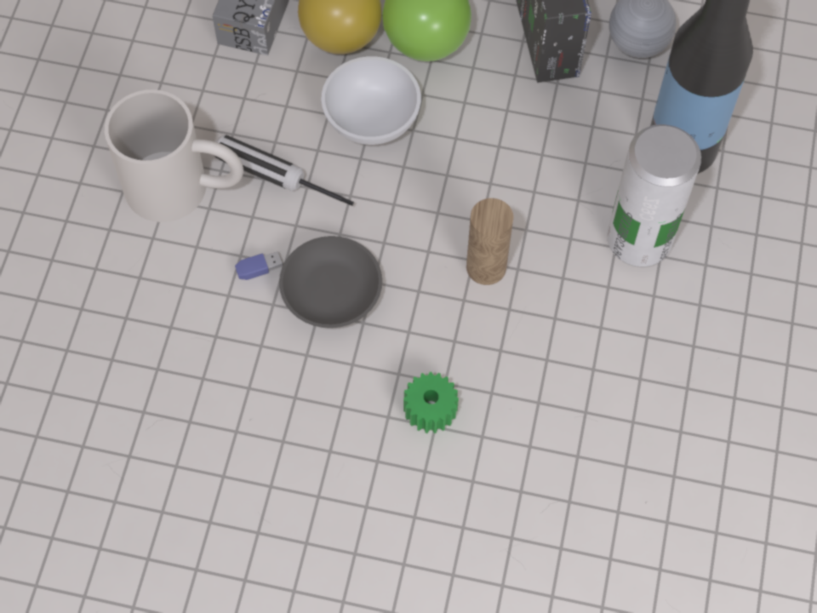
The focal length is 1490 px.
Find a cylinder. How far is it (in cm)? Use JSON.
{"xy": [488, 241], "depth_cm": 112.2}
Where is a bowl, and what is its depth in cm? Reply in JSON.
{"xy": [371, 100], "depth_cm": 125.9}
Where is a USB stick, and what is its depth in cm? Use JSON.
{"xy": [257, 266], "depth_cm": 118.2}
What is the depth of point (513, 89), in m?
1.269
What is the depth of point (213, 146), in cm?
115.1
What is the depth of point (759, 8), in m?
1.308
